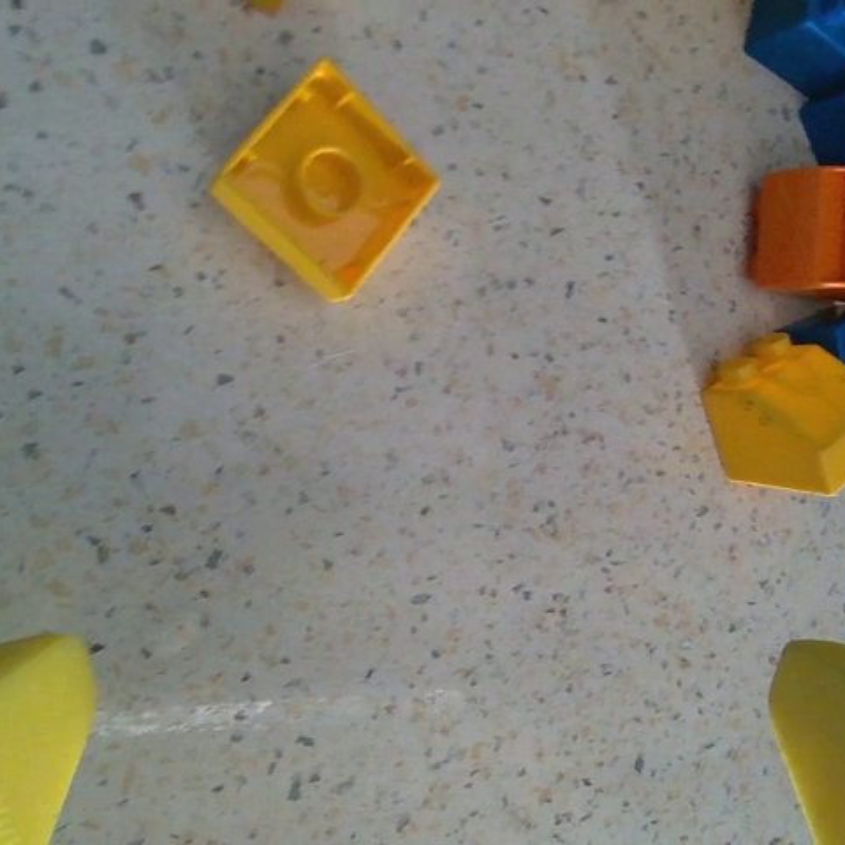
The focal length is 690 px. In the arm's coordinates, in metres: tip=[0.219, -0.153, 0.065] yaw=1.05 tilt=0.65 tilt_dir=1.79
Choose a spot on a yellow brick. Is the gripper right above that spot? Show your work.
Yellow brick: at (326, 180)
Where the gripper would land: (300, 575)
Error right in the picture ≈ 0.001 m
Error up in the picture ≈ 0.077 m
Picture right, in the arm's axes = (cos(yaw), sin(yaw)) = (cos(1.05), sin(1.05)) = (0.498, 0.867)
Picture up, in the arm's axes = (-sin(yaw), cos(yaw)) = (-0.867, 0.498)
Move = error right × picture right + error up × picture up = 0.001 × (0.498, 0.867) + 0.077 × (-0.867, 0.498) = (-0.066, 0.039) m
Goal = tip + move = (0.219, -0.153) + (-0.066, 0.039) = (0.153, -0.114) m
Length of the move = √((-0.066)² + 0.039²) = 0.077 m
Lined up (within 0.02 m)? 0.077 ≥ 0.02, so no
